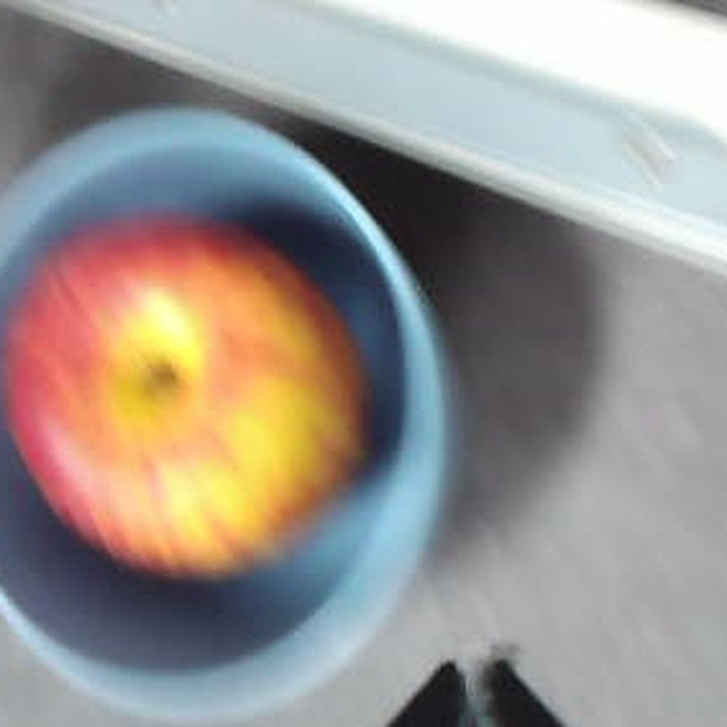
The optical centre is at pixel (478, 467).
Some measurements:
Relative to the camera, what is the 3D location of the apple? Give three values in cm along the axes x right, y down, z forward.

(-6.1, -1.9, 23.9)

